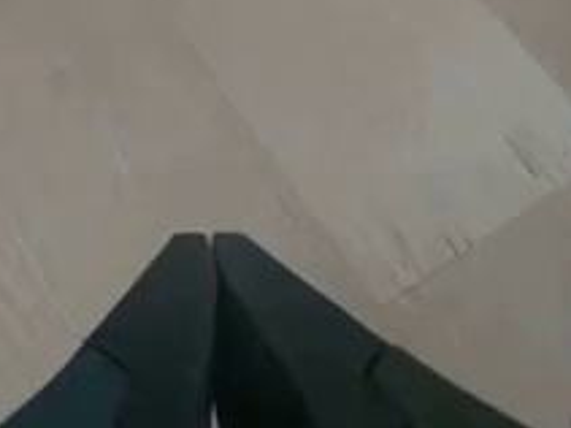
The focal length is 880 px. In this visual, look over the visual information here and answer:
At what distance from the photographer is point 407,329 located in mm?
156

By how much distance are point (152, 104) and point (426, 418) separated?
112mm

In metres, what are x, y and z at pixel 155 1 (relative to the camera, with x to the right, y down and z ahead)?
(-0.026, -0.042, 0.170)

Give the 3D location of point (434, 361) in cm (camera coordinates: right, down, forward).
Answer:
(2.4, 2.4, 15.5)

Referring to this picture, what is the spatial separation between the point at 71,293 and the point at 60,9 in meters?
0.057

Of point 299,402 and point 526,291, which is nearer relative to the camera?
point 299,402

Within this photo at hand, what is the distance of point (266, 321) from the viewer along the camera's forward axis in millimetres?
83

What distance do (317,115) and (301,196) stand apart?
0.015 meters

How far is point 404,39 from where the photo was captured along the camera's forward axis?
0.163m

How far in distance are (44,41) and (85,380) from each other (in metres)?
0.119

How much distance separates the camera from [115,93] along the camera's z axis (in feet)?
0.552

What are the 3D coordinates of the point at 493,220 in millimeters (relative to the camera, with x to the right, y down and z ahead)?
(34, 1, 157)

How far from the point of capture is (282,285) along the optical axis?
91 mm

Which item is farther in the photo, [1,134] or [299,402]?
[1,134]

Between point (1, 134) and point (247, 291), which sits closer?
point (247, 291)

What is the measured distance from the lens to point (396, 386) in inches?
2.84

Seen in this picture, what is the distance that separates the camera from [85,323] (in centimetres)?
16.2

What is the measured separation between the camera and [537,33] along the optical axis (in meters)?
0.161

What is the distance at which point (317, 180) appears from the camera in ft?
0.529

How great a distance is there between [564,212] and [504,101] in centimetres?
2.1
